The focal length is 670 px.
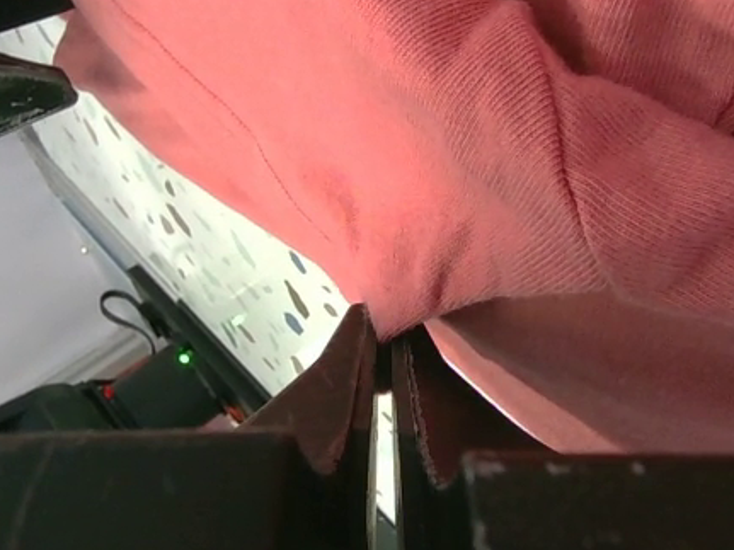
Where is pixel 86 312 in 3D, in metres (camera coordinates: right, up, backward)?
(-0.319, -0.042, -0.776)

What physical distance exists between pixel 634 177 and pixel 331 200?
8.0 centimetres

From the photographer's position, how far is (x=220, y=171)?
0.20 metres

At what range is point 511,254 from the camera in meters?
0.09

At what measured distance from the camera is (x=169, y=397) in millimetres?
454

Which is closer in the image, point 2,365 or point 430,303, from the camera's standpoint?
point 430,303

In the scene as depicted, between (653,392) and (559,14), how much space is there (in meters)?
0.06

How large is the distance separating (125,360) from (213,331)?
380mm

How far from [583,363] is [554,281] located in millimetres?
30

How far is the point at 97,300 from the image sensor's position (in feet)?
2.56

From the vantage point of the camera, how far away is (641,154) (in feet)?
0.24

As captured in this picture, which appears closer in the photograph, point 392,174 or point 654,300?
point 654,300

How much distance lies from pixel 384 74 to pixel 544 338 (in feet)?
0.17

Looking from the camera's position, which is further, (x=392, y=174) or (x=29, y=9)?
(x=29, y=9)

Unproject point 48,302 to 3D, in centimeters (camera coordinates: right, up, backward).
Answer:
(-34.2, -2.9, -73.2)

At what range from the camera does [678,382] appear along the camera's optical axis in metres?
0.10

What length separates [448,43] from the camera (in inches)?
3.19

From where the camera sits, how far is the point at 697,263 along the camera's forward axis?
0.231 ft

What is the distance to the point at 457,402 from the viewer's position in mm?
90

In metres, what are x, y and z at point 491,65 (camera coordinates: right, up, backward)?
(0.015, 0.025, -0.078)

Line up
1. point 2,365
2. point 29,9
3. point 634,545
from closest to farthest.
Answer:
point 634,545 → point 29,9 → point 2,365

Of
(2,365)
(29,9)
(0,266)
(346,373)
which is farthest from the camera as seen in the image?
(2,365)
